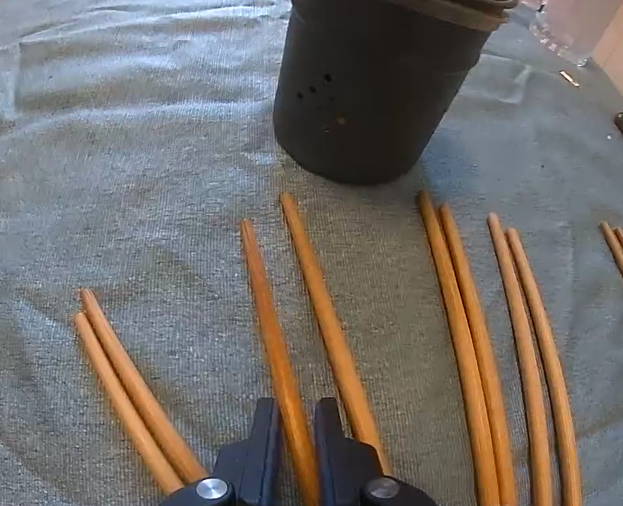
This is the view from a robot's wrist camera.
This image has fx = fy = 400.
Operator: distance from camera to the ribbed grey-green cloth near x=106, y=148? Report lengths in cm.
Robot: Approximately 16.8 cm
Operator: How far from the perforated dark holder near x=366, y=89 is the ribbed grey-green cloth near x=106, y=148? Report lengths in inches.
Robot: Approximately 4.7 in
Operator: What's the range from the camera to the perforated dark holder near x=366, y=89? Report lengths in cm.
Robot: Approximately 13.3 cm
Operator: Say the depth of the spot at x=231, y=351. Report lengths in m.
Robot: Approximately 0.131 m
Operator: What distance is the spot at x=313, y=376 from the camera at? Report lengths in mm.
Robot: Approximately 131 mm
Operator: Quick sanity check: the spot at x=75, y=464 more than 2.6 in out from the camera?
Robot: Yes
